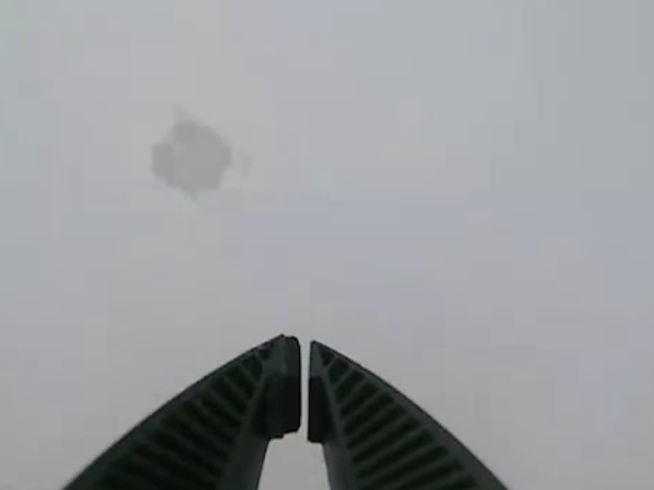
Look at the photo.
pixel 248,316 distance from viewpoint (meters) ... 0.560
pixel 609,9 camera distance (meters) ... 0.491
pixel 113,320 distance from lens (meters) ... 0.561
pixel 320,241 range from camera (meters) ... 0.542
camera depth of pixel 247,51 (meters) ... 0.506
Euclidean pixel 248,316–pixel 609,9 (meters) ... 0.387
